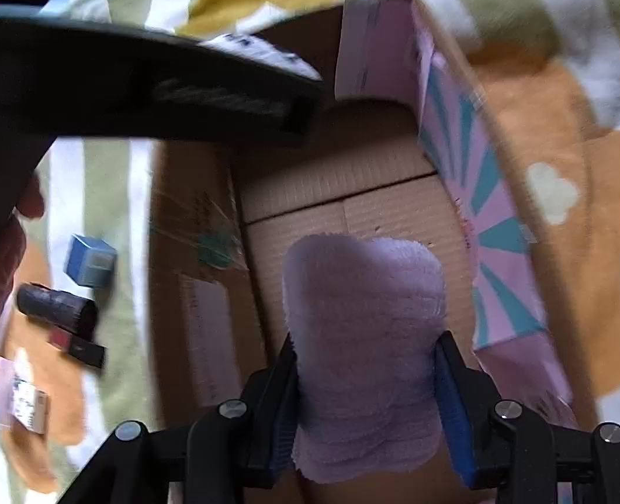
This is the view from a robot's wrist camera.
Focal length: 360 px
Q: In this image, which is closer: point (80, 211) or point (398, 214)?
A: Point (398, 214), by the look of it.
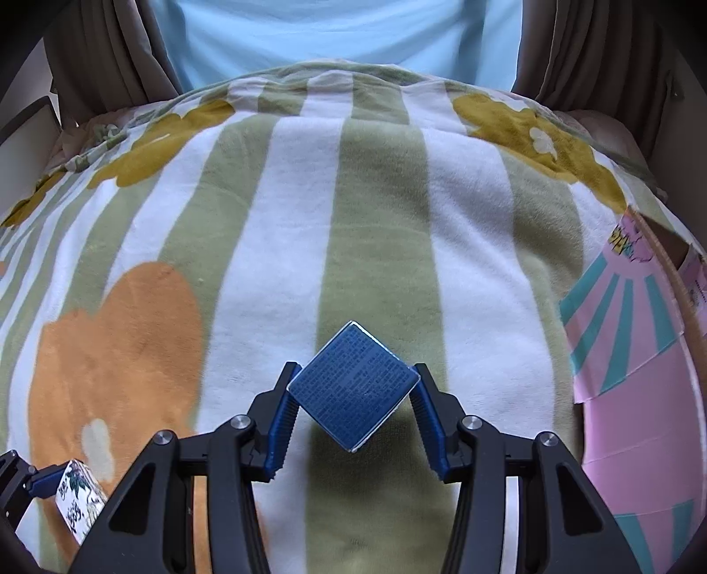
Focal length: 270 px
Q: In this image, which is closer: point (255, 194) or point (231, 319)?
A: Point (231, 319), by the look of it.
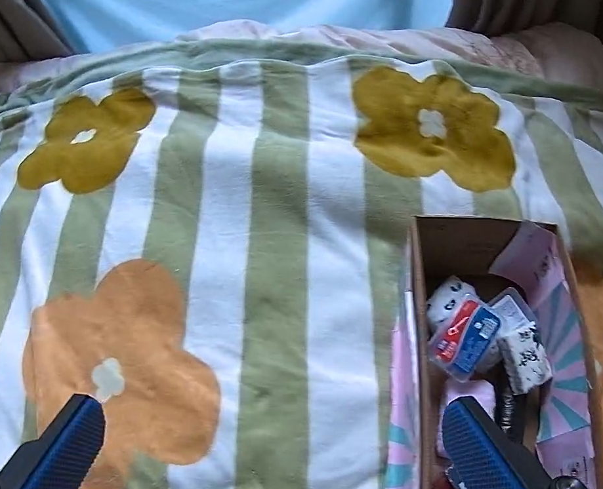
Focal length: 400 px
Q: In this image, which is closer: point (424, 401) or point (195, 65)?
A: Point (424, 401), by the look of it.
